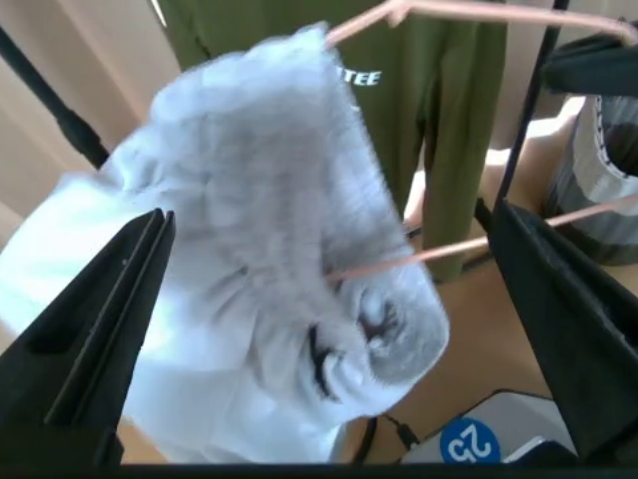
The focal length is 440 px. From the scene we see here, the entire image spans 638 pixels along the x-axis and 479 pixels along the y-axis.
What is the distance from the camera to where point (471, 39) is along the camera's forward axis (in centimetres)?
43.1

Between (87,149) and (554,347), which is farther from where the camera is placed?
(87,149)

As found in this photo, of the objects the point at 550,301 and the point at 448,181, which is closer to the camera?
the point at 550,301

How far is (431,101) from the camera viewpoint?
51.7 cm

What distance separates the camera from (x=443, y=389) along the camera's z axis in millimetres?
1058

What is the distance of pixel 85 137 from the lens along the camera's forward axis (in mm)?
509

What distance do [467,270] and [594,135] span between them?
0.475 metres

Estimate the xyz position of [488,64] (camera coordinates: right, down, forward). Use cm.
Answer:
(17.5, -18.2, 45.6)

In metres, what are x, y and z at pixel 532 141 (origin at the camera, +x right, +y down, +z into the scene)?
(0.650, -0.300, 1.350)

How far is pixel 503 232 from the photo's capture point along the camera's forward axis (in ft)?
0.459

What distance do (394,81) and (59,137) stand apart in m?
0.599

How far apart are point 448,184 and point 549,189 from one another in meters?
0.696

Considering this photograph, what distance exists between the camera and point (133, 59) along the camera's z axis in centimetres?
67.0

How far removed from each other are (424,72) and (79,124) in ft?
1.333

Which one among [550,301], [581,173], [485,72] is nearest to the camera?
[550,301]

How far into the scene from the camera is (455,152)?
1.856 ft

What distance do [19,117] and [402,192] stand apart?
64.0cm

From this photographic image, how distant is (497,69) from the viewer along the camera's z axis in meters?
0.465

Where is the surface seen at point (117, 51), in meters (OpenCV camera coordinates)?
(-0.317, -0.295, 0.657)

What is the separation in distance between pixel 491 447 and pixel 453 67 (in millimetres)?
639

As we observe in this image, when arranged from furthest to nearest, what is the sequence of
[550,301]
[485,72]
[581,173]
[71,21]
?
[581,173] > [71,21] > [485,72] > [550,301]

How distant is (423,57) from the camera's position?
0.471 metres

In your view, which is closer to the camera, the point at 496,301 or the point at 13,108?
the point at 13,108
